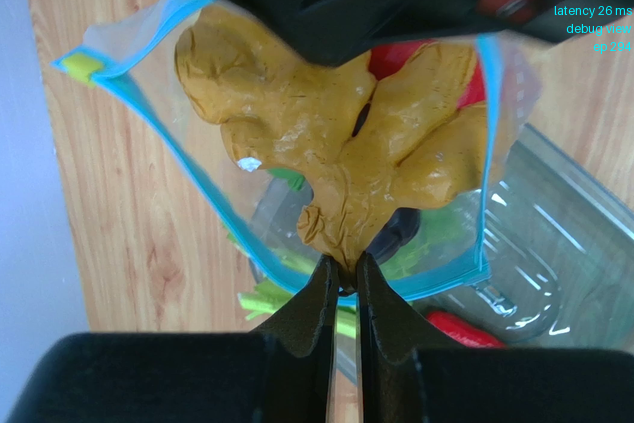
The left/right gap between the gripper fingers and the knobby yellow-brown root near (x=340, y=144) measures 3 millimetres left.
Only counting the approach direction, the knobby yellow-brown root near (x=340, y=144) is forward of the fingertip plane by 15 millimetres.
